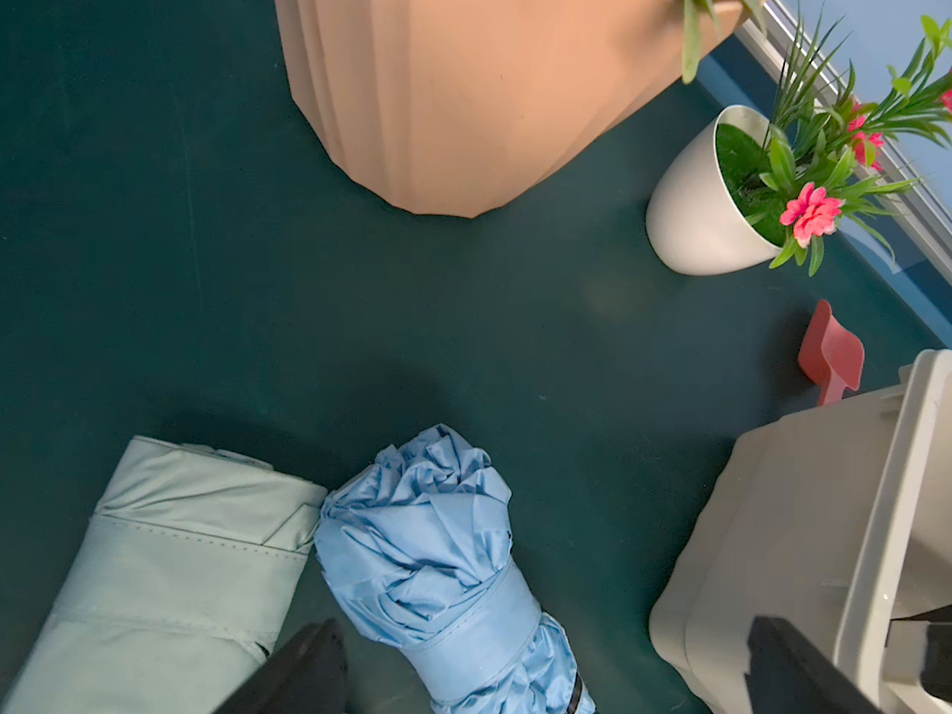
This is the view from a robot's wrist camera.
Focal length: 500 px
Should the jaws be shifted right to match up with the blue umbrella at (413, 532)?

No

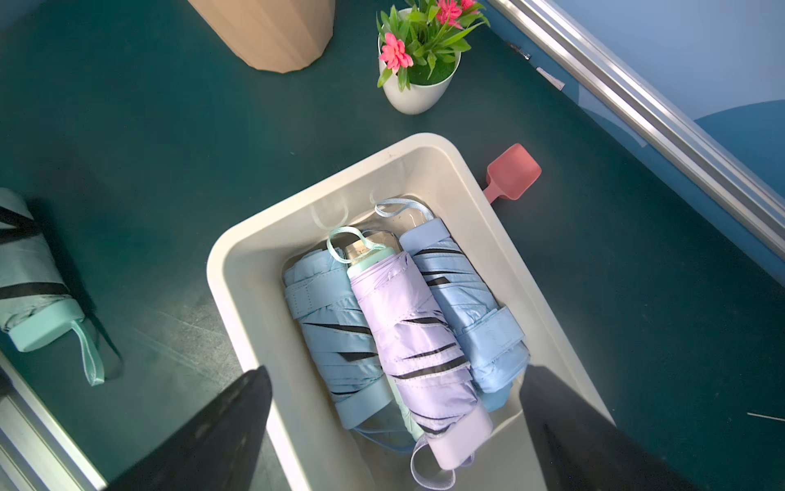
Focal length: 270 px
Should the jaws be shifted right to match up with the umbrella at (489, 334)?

Yes

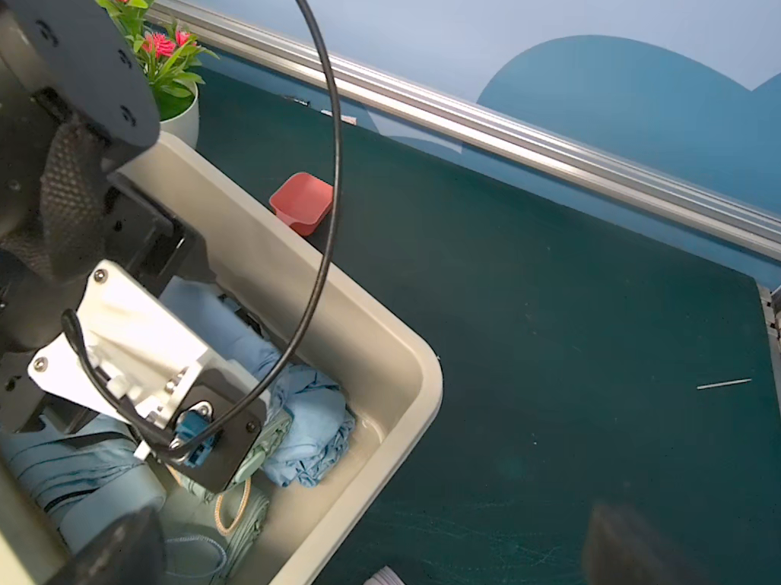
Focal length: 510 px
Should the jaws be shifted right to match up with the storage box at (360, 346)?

No

